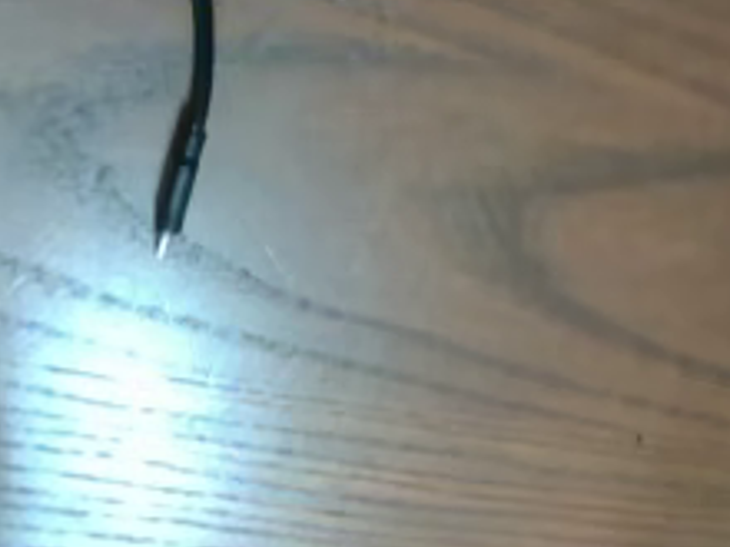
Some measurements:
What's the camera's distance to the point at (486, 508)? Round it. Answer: 32 centimeters
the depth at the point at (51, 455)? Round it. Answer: 28 centimeters
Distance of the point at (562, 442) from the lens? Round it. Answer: 32 centimeters
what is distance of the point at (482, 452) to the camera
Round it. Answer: 31 centimeters
